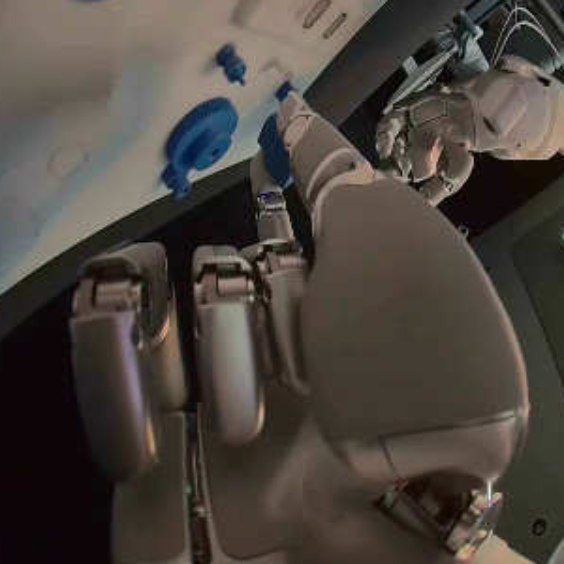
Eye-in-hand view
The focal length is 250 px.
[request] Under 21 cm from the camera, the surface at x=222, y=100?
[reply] Yes.
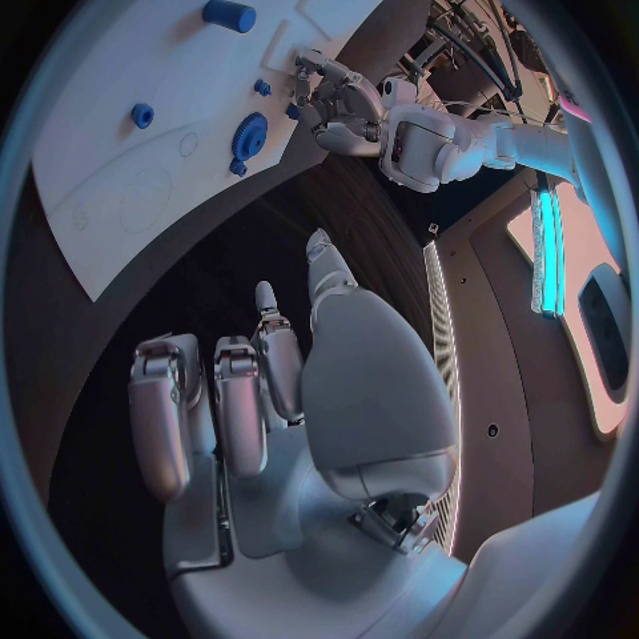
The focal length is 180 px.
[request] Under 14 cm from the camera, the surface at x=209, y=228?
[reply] No.
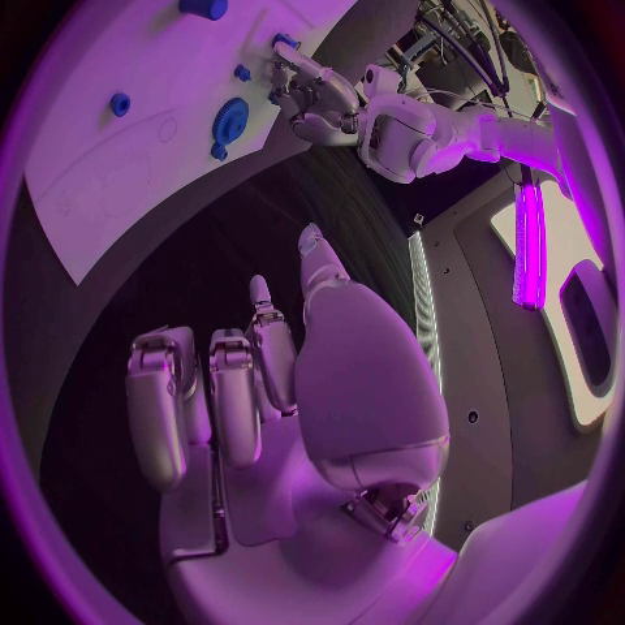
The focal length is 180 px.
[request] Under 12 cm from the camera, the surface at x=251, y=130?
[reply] No.
